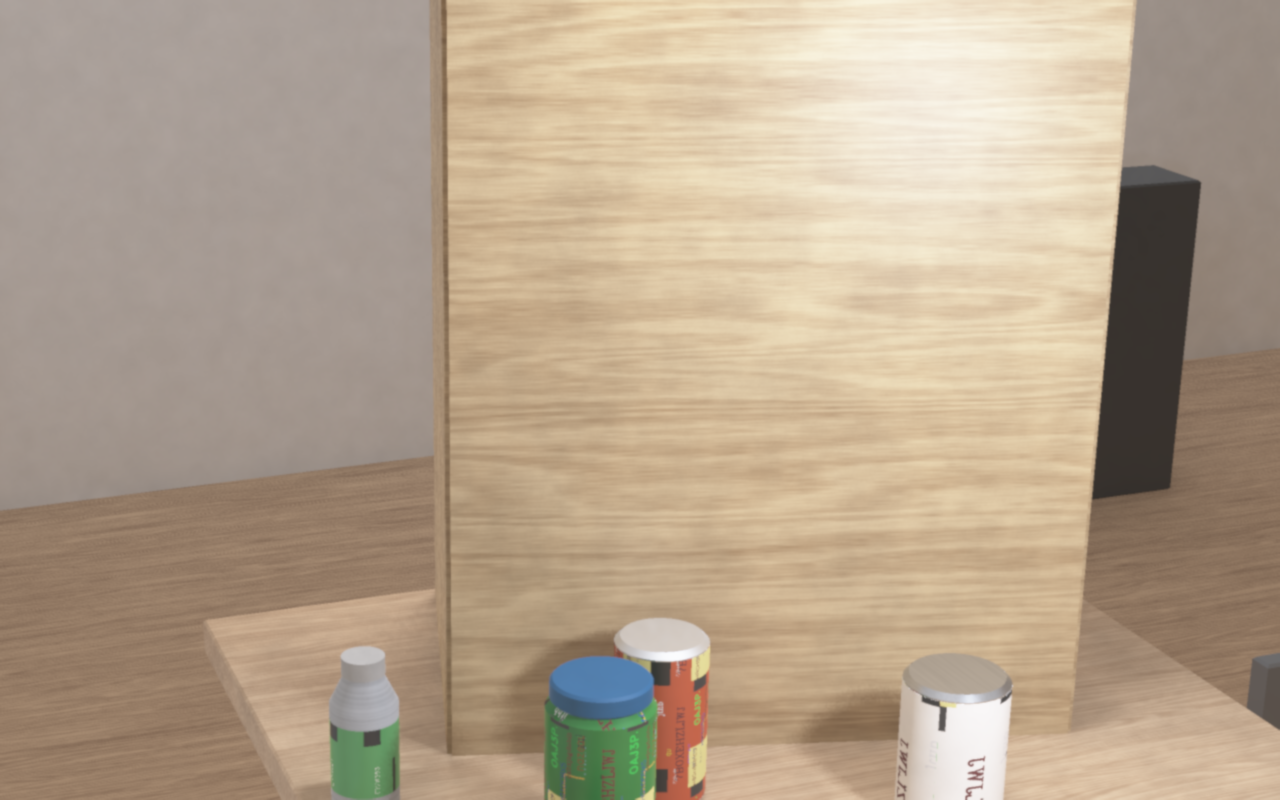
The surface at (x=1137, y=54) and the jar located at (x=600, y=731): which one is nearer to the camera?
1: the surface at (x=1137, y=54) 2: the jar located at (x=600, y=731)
2
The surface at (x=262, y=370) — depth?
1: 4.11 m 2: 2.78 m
1
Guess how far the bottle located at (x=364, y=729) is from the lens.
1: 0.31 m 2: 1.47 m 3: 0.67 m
2
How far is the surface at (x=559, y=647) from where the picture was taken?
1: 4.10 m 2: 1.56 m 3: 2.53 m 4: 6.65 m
2
